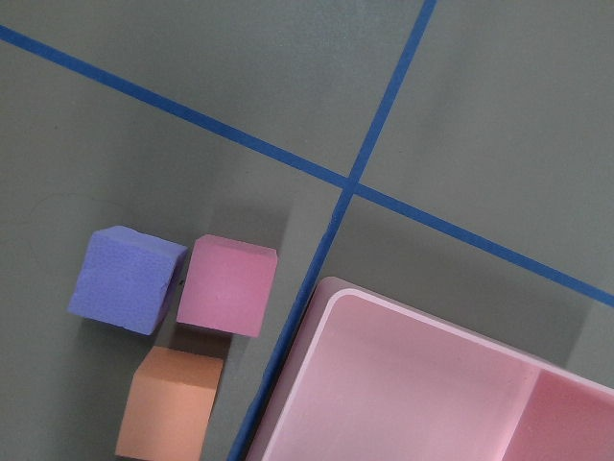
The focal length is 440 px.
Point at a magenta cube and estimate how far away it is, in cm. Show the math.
Location: (231, 273)
Edges: (187, 276), (269, 295)
Apparent span = √((269 - 187)² + (295 - 276)²) = 84 px
Physical span ≈ 5.9 cm
Distance from the camera = focal length · physical span / apparent span = 440 · 5.9 / 84 = 30.9 cm
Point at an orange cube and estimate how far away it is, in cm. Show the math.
Location: (174, 388)
Edges: (129, 397), (208, 416)
Apparent span = √((208 - 129)² + (416 - 397)²) = 81 px
Physical span ≈ 5.8 cm
Distance from the camera = focal length · physical span / apparent span = 440 · 5.8 / 81 = 31.5 cm
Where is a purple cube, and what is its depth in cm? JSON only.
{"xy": [127, 282], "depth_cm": 30.6}
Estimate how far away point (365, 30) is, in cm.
36.6
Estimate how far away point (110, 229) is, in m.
0.332
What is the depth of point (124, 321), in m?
0.307
